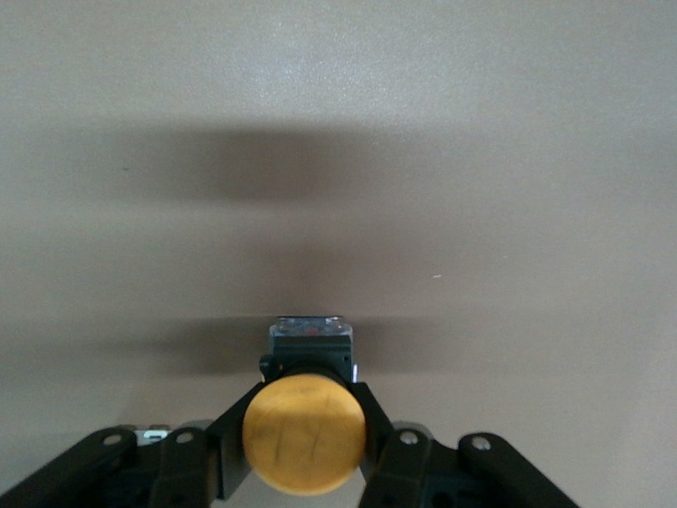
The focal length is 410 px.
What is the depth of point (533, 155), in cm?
18.3
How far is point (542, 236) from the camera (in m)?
0.19
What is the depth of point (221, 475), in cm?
9.4
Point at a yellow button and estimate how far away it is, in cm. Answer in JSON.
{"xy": [304, 429], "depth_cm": 12.0}
